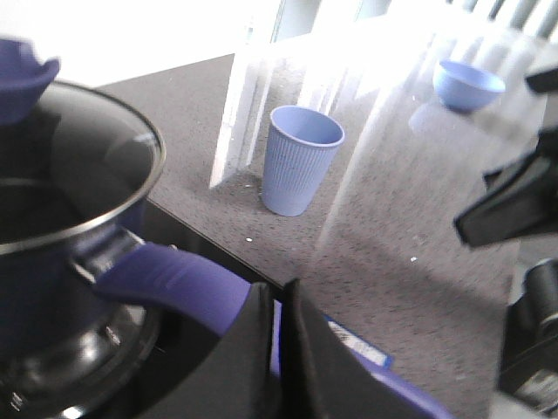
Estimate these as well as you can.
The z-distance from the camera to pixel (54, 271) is 21 centimeters.
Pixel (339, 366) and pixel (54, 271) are 18 centimeters apart.
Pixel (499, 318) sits 46 centimeters from the camera.
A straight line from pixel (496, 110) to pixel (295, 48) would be 50 centimeters long.
